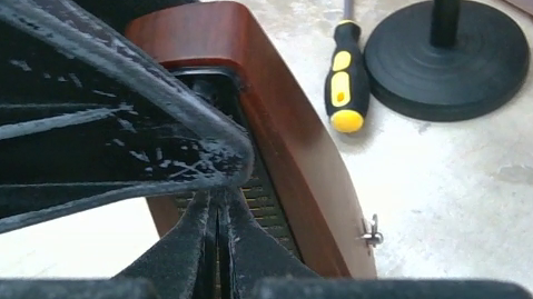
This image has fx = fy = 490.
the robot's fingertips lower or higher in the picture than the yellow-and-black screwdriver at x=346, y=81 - Lower.
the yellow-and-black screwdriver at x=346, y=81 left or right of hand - Right.
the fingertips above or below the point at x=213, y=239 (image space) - Above.
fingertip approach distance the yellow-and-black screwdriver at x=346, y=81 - 6.0 in.
